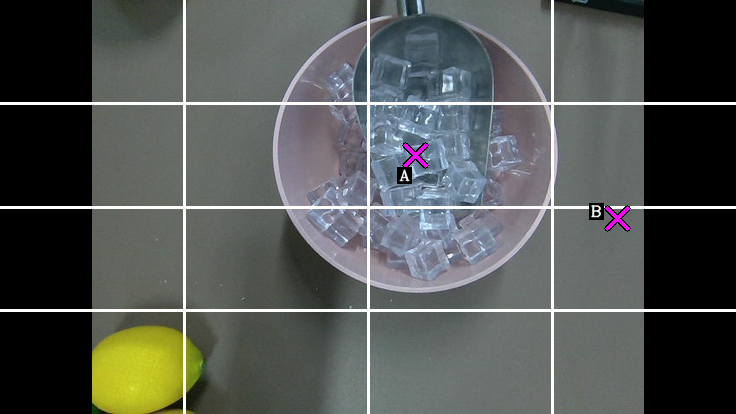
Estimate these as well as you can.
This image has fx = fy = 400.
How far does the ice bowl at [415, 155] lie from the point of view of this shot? Approx. 28.4 cm
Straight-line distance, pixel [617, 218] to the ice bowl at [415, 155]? Approx. 22.5 cm
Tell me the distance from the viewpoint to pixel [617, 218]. Approx. 37.4 cm
